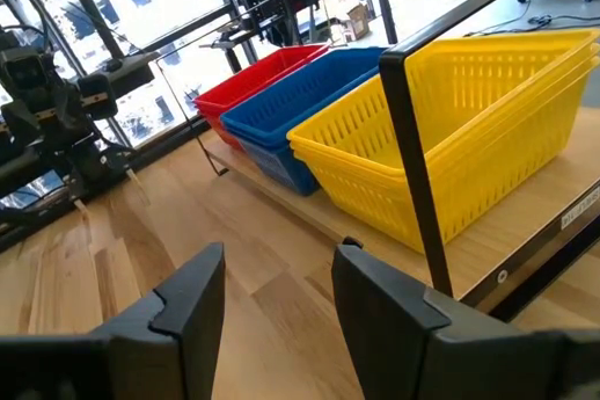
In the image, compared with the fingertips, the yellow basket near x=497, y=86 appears higher.
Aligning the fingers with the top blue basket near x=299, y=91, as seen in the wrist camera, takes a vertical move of 1.6 centimeters up.
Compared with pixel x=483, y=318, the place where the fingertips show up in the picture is higher.
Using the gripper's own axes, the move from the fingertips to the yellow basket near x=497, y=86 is 16.9 centimeters to the right, 3.3 centimeters up and 18.1 centimeters forward.
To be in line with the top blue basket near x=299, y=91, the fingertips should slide 4.6 centimeters to the right.
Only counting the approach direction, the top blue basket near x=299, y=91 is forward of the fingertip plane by 31.8 centimeters.
